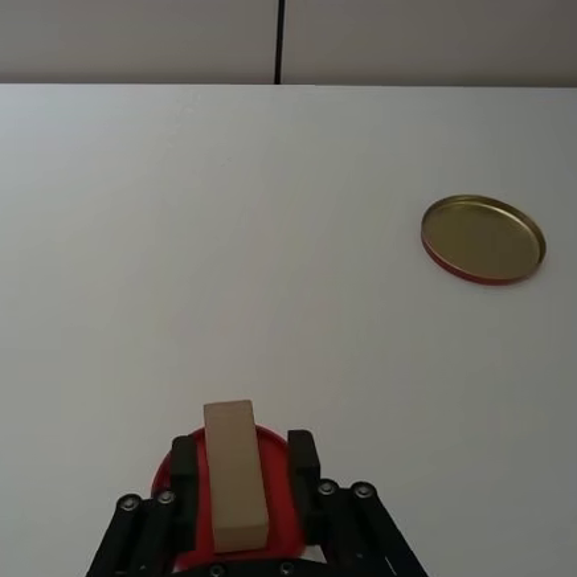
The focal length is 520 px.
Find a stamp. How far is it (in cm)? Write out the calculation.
Location: (233, 474)
Endpoints: (229, 401), (242, 550)
Apparent size = sqrt((242 - 229)^2 + (550 - 401)^2) = 150 px
True size: about 4.6 cm
Depth = focal length * true size / apparent size = 520 * 4.6 / 150 = 15.9 cm
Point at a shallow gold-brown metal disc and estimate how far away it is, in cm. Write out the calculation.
Location: (483, 240)
Endpoints: (421, 222), (543, 257)
Apparent size = sqrt((543 - 421)^2 + (257 - 222)^2) = 127 px
True size: about 6.3 cm
Depth = focal length * true size / apparent size = 520 * 6.3 / 127 = 25.8 cm
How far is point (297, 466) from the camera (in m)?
0.156
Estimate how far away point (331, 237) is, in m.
0.282
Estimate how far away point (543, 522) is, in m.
0.199
